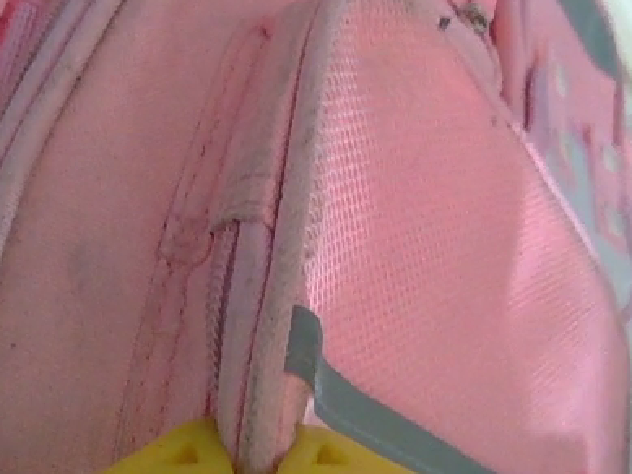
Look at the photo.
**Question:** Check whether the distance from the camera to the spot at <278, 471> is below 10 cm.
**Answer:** yes

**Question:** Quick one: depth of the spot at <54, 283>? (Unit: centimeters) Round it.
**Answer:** approx. 11 cm

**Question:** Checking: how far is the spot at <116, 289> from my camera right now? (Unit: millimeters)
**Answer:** approx. 121 mm

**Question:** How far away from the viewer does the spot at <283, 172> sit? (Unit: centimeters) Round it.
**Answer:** approx. 10 cm

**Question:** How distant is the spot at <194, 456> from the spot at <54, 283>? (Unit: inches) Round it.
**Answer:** approx. 2 in

